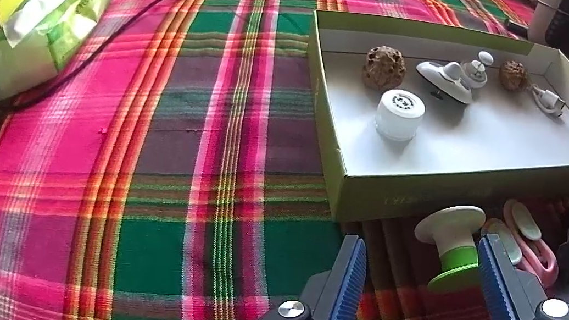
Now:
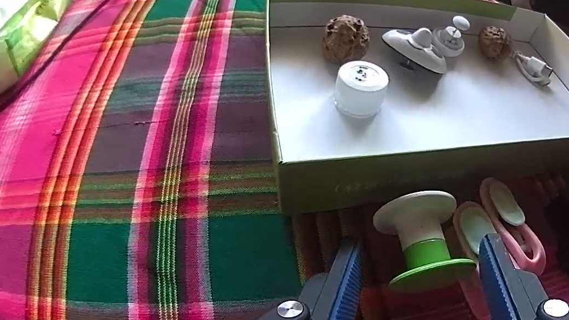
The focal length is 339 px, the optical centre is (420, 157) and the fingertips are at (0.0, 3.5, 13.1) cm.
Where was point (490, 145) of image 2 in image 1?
[511, 169]
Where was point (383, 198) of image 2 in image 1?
[424, 211]
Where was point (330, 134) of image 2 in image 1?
[374, 153]
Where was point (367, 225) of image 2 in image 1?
[406, 234]
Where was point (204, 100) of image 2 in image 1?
[254, 114]
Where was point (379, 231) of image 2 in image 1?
[419, 240]
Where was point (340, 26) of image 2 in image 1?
[381, 57]
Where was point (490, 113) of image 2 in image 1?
[509, 140]
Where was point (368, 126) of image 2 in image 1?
[404, 148]
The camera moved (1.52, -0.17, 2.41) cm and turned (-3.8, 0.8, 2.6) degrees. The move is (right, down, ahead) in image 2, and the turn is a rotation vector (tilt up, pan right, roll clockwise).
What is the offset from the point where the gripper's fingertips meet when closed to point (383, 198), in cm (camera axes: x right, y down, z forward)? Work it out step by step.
In image 1: (424, 211)
Lens distortion: small
With the camera's turn undone = (424, 211) rotated by (3.8, -0.8, -2.6) degrees = (421, 188)
Parallax in x = 421 - 383 = 38 px
Pixels from centre = 421 - 420 = 1 px
Depth = (focal length * move right - pixels from centre * move ahead) / parallax = (339 * 1.52 - 1 * 2.41) / 38 = (515.28 - 2.41) / 38 = 512.87 / 38 = 13.5 cm
Right of the camera = (x - centre x) * depth / focal length = (383 - 420) * 13.5 / 339 = -1.5 cm
Down from the camera = (y - centre y) * depth / focal length = (198 - 157) * 13.5 / 339 = 1.6 cm
Offset = (right, down, depth) - fingertips = (-1.5, 1.6, 13.5) - (0.0, 3.5, 13.1) = (-1.5, -1.9, 0.4) cm
Would closing now pinch that exact spot? maybe
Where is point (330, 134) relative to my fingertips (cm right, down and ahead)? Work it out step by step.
In image 1: (374, 153)
Lens distortion: small
With the camera's turn undone = (374, 153) rotated by (3.8, -0.8, -2.6) degrees = (368, 133)
Parallax in x = 368 - 330 = 38 px
Pixels from centre = 368 - 420 = -52 px
Depth = (focal length * move right - pixels from centre * move ahead) / parallax = (339 * 1.52 - (-52) * 2.41) / 38 = (515.28 - (-125.32)) / 38 = 640.6 / 38 = 16.9 cm
Right of the camera = (x - centre x) * depth / focal length = (330 - 420) * 16.9 / 339 = -4.5 cm
Down from the camera = (y - centre y) * depth / focal length = (134 - 157) * 16.9 / 339 = -1.1 cm
Offset = (right, down, depth) - fingertips = (-4.5, -1.1, 16.9) - (0.0, 3.5, 13.1) = (-4.5, -4.6, 3.8) cm
Would closing now pinch that exact spot? no
